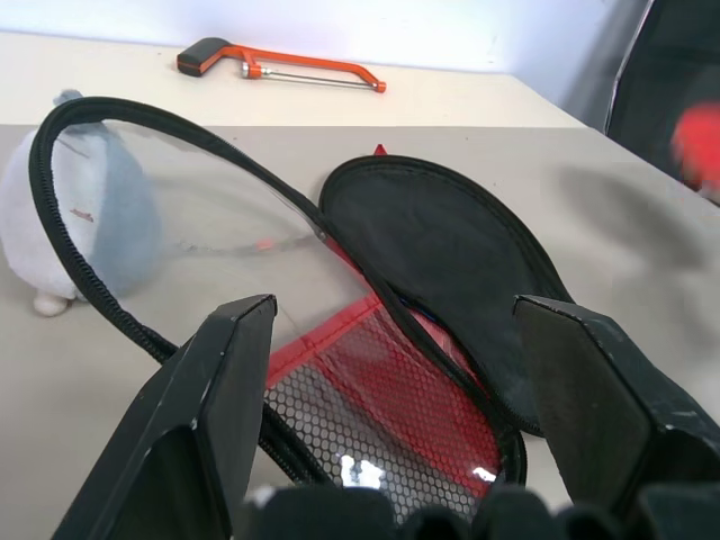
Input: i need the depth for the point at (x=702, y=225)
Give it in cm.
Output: 51.6 centimetres
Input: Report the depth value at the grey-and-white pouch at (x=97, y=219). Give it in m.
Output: 0.182 metres
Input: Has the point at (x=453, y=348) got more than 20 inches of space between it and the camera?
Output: nope
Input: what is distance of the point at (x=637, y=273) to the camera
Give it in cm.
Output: 40.0 centimetres
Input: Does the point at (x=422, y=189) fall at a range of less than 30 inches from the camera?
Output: yep
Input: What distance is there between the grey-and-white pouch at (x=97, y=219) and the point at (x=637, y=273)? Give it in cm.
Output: 42.2 centimetres
